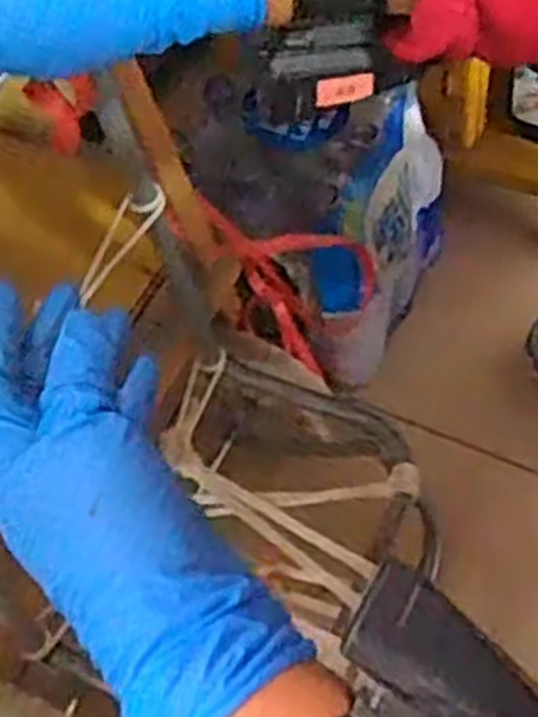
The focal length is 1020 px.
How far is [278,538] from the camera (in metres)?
0.719

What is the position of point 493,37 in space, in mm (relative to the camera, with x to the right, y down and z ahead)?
(85, -120, 367)

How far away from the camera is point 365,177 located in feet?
2.632

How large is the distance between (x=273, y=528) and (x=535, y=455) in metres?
0.305

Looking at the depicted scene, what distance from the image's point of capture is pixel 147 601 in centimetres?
31.5

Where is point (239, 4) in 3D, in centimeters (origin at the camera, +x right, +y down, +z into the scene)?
(-1.1, -13.2, 36.4)

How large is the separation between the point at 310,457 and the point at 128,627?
49.8cm

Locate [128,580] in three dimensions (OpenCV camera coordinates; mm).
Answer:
(-42, 65, 320)

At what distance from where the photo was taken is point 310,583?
2.334 feet

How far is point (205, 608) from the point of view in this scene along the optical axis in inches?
12.50

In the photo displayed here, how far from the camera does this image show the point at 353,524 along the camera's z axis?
2.353 feet

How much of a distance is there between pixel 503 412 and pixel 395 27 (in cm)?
60.6

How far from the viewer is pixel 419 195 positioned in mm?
888

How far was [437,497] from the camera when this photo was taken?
92.1 centimetres

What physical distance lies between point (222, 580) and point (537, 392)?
26.29 inches

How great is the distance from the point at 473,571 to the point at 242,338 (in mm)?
289

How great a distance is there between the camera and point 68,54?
0.373 metres
